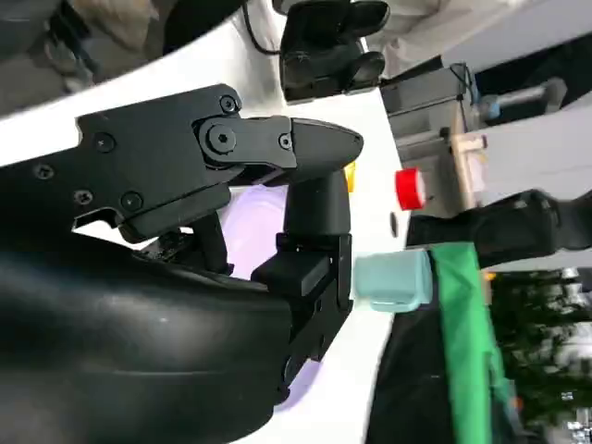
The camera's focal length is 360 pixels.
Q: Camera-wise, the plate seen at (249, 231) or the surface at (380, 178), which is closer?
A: plate seen at (249, 231)
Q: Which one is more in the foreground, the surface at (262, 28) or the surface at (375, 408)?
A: surface at (262, 28)
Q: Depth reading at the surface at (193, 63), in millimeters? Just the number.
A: 284
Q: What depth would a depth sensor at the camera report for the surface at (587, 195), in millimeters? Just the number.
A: 1274
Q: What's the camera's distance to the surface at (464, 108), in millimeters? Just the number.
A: 1773
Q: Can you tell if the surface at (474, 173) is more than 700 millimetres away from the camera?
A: yes
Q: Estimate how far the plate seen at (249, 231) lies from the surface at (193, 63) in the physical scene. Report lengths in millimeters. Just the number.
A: 143
